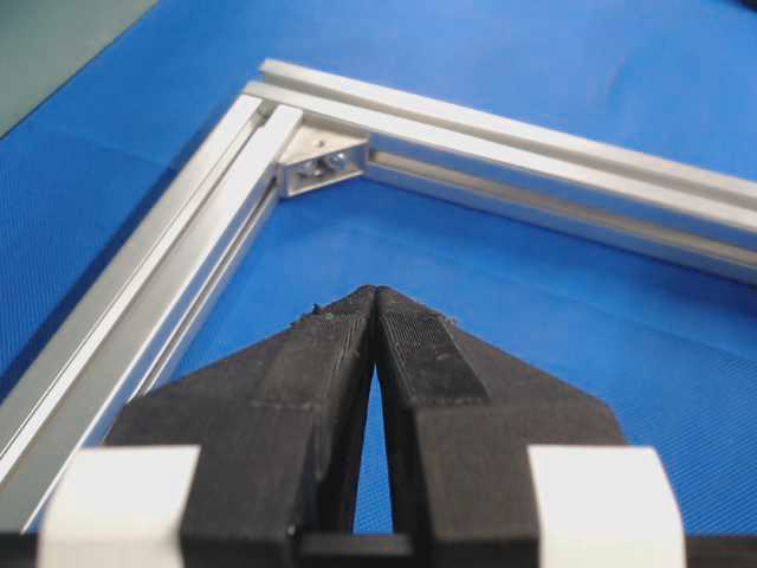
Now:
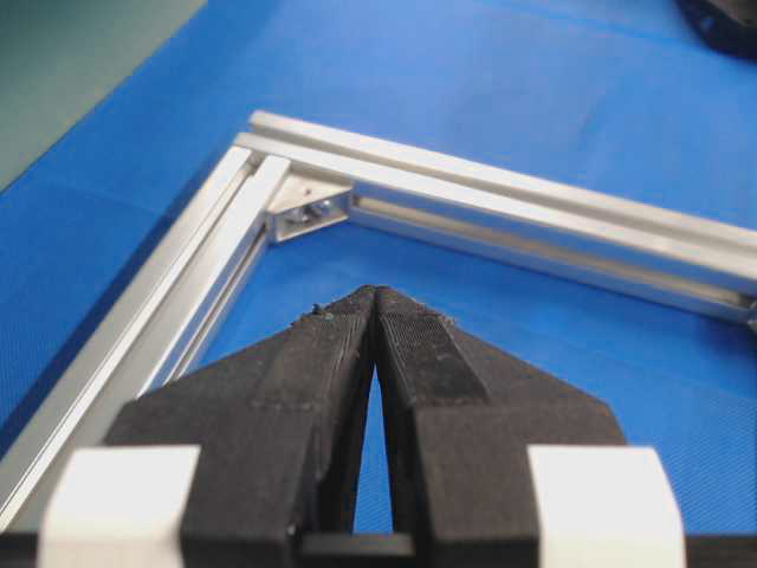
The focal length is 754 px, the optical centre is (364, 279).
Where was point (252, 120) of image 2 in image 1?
[263, 68]
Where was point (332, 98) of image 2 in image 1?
[346, 48]
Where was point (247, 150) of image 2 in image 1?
[258, 100]
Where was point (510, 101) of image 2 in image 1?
[531, 52]
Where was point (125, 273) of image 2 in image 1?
[130, 227]
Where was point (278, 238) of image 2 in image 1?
[289, 192]
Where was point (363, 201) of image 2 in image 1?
[379, 155]
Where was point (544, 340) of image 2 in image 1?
[563, 302]
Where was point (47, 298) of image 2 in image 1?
[49, 252]
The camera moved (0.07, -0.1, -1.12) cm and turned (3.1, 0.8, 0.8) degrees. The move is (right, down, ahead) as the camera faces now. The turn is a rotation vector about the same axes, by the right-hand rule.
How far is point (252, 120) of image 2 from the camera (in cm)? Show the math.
In image 1: (263, 68)
Lens distortion: small
With the camera's turn undone = (263, 68) rotated by (-3.1, -0.8, -0.8) degrees = (251, 112)
Shift in y = 112 - 120 = -8 px, too small to triangulate
Estimated depth ~ 34.2 cm
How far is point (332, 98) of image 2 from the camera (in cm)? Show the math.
In image 1: (346, 48)
Lens distortion: small
With the camera's turn undone = (346, 48) rotated by (-3.1, -0.8, -0.8) degrees = (333, 92)
Shift in y = 92 - 98 = -6 px, too small to triangulate
Estimated depth ~ 41.1 cm
